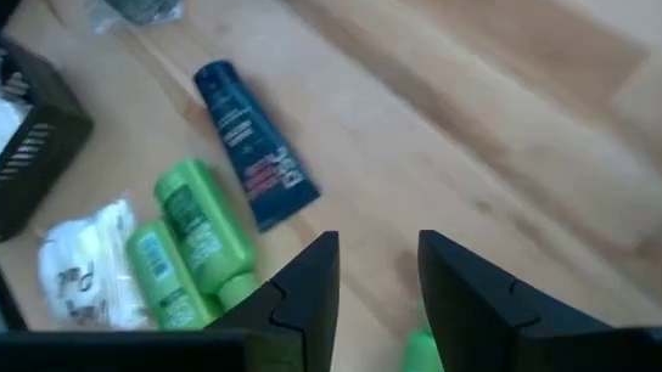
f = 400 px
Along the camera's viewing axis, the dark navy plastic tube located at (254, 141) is 232 mm out.
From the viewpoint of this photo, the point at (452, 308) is 80 mm away.
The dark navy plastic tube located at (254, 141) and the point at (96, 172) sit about 156 mm from each other.
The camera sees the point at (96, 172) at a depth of 309 mm.
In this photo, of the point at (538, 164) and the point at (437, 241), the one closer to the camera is the point at (437, 241).
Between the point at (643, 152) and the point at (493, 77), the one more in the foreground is the point at (643, 152).
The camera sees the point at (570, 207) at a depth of 177 mm.
